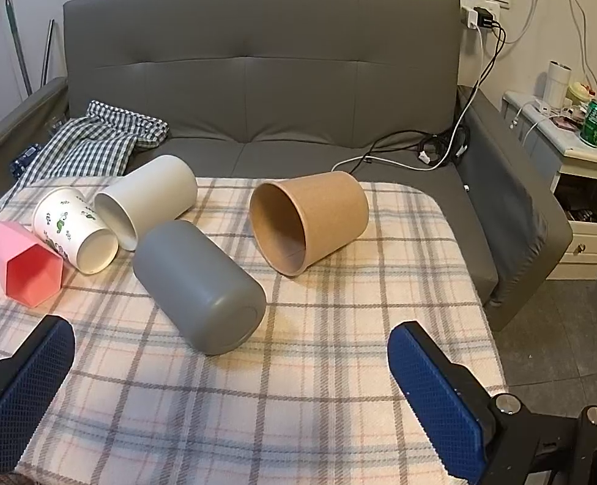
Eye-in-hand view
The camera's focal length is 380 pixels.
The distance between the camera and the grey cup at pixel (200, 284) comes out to 0.26 m.
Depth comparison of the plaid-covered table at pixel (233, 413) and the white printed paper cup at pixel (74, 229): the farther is the white printed paper cup.
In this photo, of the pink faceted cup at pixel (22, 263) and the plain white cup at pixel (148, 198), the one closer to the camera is the pink faceted cup.
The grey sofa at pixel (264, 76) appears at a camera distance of 0.91 m.
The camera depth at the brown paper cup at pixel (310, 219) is 0.31 m.
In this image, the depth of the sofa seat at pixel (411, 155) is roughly 0.95 m.
